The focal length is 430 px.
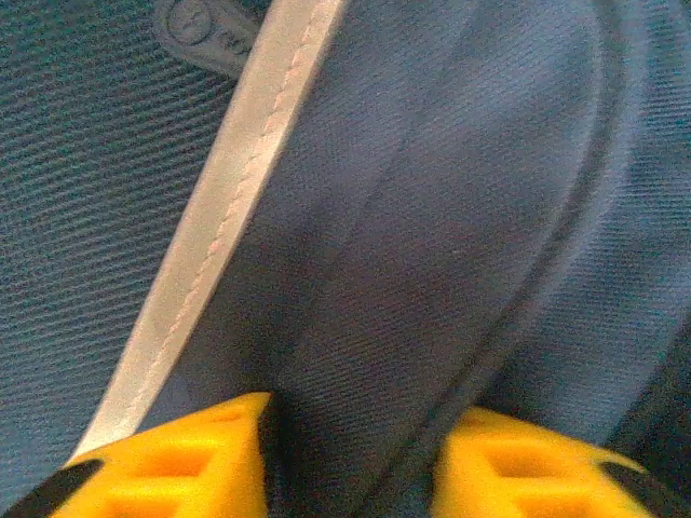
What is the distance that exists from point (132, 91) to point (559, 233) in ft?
0.275

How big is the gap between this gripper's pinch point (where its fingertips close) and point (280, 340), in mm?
23

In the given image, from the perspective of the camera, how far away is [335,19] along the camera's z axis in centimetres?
7.9

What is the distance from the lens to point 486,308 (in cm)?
7.8

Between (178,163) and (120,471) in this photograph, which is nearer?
(120,471)

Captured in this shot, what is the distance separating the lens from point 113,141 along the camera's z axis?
0.270 feet

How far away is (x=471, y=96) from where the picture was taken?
0.076 meters

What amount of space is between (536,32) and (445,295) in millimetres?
49

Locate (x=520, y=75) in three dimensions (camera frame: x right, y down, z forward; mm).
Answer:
(32, -33, 76)

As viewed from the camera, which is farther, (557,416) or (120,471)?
(557,416)

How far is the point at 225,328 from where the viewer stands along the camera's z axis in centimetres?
9.7

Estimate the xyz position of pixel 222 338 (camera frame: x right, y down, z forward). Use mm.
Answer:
(-27, 17, 97)

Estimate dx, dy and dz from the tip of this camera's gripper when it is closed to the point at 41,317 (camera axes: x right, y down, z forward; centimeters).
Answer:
(-6.9, -2.2, 0.1)

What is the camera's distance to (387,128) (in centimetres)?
8.3

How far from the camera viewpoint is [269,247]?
0.093 meters

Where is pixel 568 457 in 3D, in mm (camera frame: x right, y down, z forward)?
(35, 30, 66)

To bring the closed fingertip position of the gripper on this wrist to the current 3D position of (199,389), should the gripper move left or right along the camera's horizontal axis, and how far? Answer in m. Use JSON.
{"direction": "left", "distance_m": 0.035}

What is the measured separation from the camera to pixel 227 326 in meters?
0.097

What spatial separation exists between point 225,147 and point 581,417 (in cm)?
9.1

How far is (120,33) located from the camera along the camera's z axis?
0.078 metres

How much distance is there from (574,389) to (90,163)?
10.7 centimetres

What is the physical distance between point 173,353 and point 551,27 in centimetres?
10.1

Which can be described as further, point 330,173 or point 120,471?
point 330,173

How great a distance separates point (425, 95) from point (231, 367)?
7.1 centimetres
